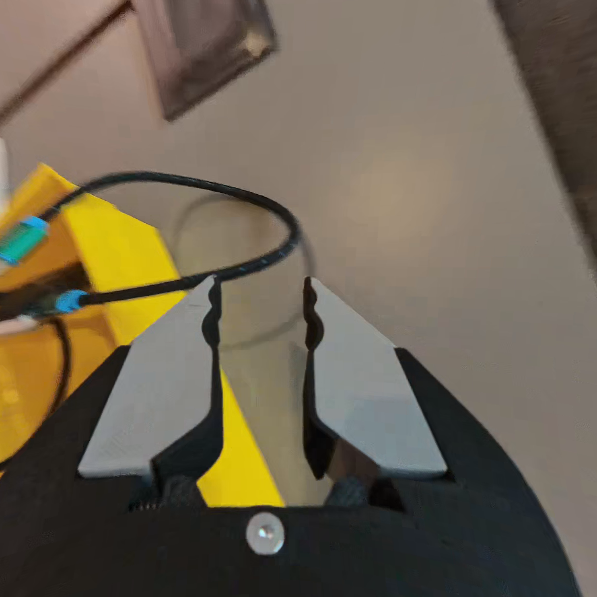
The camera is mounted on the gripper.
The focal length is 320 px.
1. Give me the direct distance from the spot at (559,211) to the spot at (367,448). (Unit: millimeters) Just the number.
205
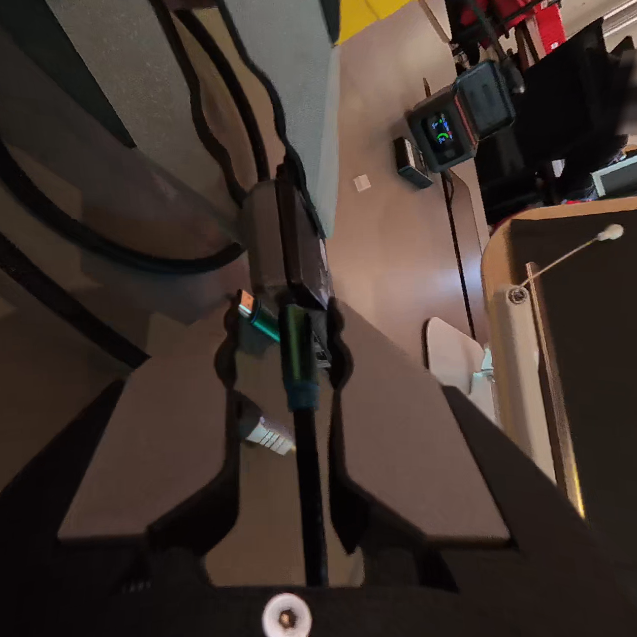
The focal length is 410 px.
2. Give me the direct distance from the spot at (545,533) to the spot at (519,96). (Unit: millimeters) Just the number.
2391
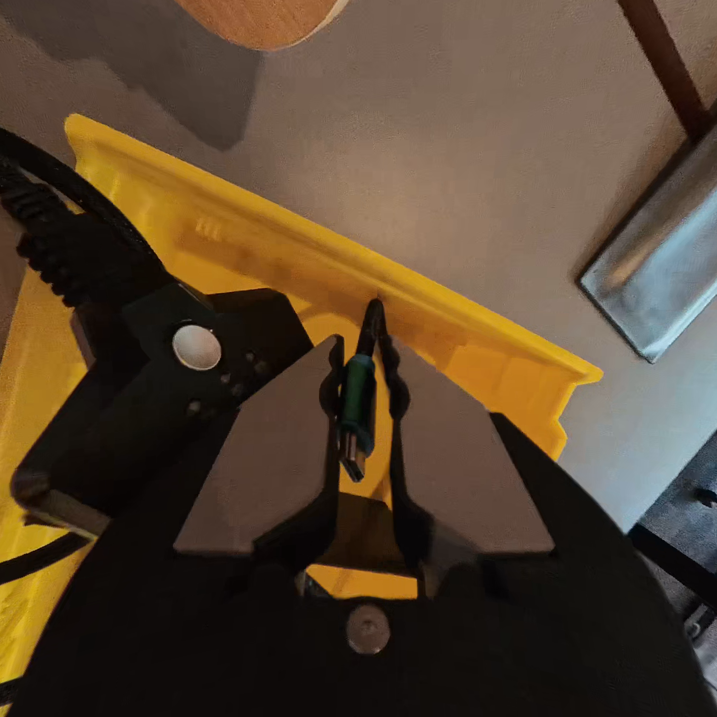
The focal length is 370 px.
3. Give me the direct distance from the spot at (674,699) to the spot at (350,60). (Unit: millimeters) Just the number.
258
